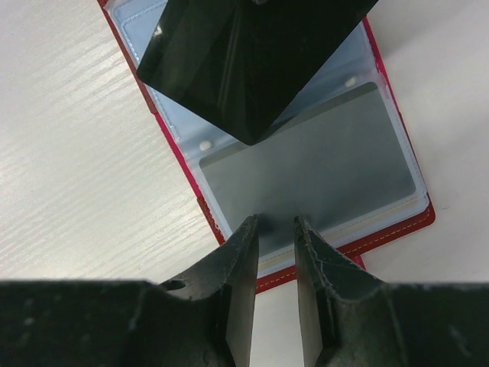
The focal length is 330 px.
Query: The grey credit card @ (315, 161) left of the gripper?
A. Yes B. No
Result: B.
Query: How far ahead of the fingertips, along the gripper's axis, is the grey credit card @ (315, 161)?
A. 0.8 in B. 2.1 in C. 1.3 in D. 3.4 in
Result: A.
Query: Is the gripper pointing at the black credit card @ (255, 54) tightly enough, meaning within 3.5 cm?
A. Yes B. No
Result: B.
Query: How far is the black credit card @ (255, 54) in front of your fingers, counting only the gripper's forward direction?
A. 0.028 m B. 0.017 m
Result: A.
